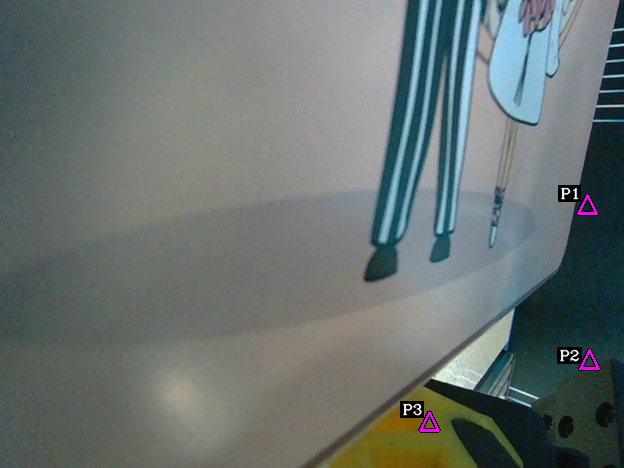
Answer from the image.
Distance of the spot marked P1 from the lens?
Seen from the camera, the spot marked P1 lies at a depth of 52.3 centimetres.
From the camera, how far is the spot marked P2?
The spot marked P2 lies at roughly 54.6 centimetres from the camera.
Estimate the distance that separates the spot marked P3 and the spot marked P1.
The real-world distance between the spot marked P3 and the spot marked P1 is approximately 59.2 centimetres.
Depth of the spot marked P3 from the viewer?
The range from the camera to the spot marked P3 is 6.1 centimetres.
